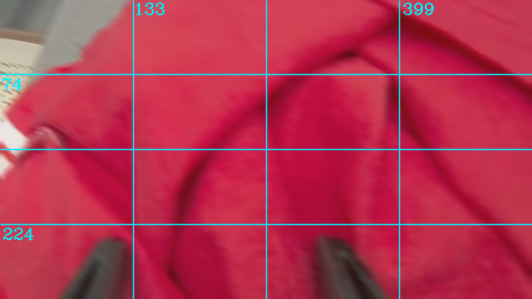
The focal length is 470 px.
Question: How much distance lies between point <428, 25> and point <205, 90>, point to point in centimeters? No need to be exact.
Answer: 5 centimeters

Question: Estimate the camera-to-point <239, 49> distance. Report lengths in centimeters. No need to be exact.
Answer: 11 centimeters

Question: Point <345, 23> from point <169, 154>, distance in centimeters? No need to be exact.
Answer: 5 centimeters

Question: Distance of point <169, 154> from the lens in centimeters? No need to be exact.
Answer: 10 centimeters

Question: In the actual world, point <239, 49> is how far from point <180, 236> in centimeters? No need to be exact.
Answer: 4 centimeters

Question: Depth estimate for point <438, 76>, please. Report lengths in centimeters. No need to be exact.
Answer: 11 centimeters

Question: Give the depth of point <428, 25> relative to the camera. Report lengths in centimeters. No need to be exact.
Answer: 11 centimeters

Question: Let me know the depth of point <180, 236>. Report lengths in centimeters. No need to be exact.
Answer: 10 centimeters

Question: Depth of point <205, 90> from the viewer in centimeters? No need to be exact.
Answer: 10 centimeters

